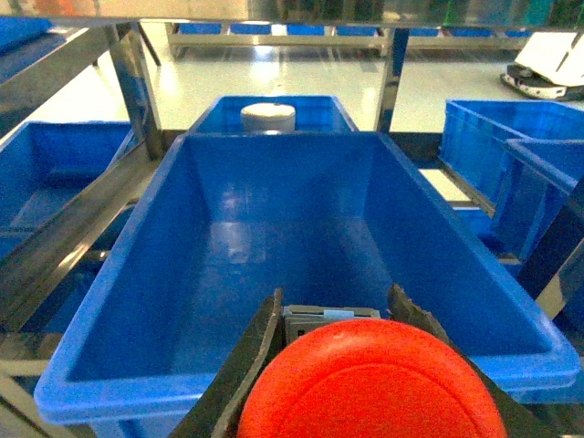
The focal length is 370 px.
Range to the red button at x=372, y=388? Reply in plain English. The red button at x=372, y=388 lies at roughly 0.057 metres from the camera.
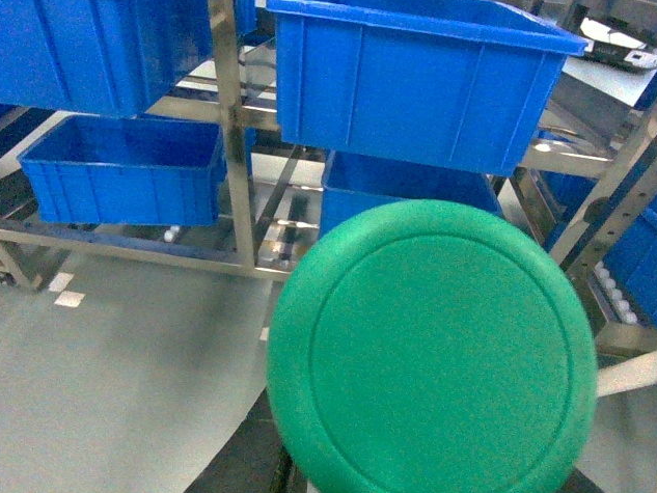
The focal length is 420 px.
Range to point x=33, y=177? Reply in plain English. Point x=33, y=177 lies at roughly 0.941 metres from the camera.
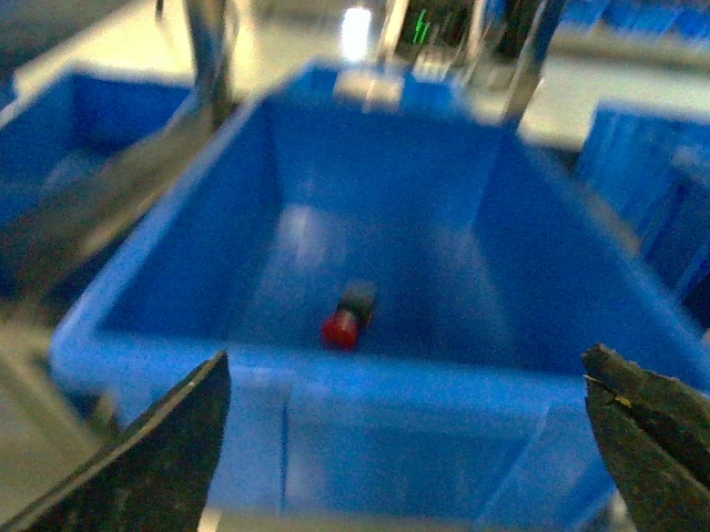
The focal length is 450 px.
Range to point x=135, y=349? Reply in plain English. Point x=135, y=349 lies at roughly 0.209 metres from the camera.
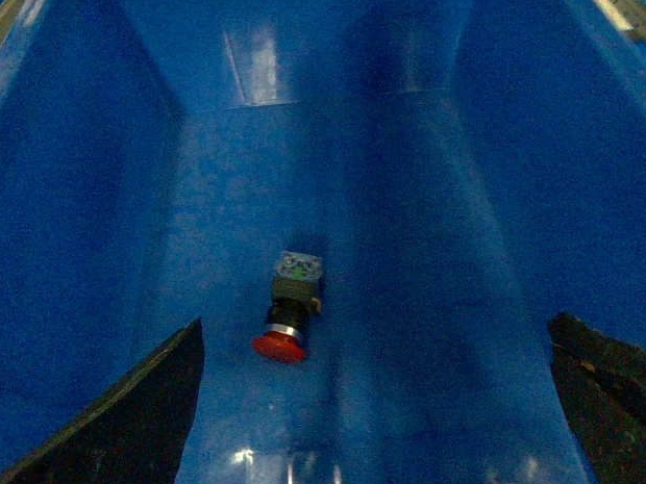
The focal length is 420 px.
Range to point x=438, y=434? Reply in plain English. Point x=438, y=434 lies at roughly 0.278 metres from the camera.
